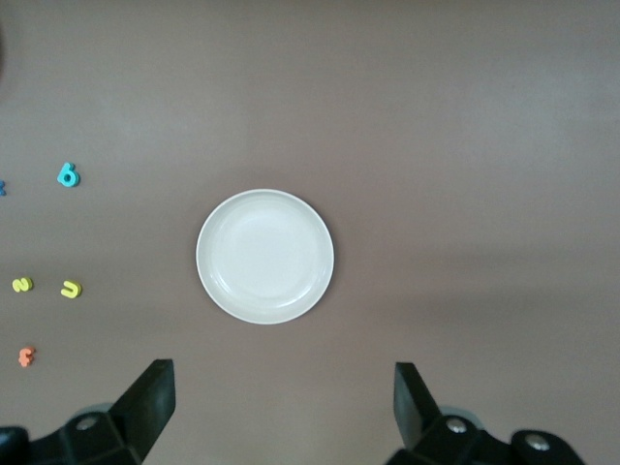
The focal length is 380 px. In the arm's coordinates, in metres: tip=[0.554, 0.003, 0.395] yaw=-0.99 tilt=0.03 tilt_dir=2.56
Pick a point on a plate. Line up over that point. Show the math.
Plate: at (265, 247)
Where the gripper would land: (310, 240)
Gap right in the image ≈ -0.065 m
Gap up in the image ≈ -0.010 m
Image right, in the arm's axes = (cos(yaw), sin(yaw)) = (cos(-0.99), sin(-0.99)) = (0.549, -0.836)
Image up, in the arm's axes = (-sin(yaw), cos(yaw)) = (0.836, 0.549)
Move = gap right · image right + gap up · image up = -0.065 · (0.549, -0.836) + (-0.010) · (0.836, 0.549) = (-0.044, 0.049) m
Goal = tip + move = (0.554, 0.003) + (-0.044, 0.049) = (0.510, 0.052) m
Distance to move = √((-0.044)² + 0.049²) = 0.066 m
Lined up to begin with (within 0.02 m)? 0.066 ≥ 0.02, so no
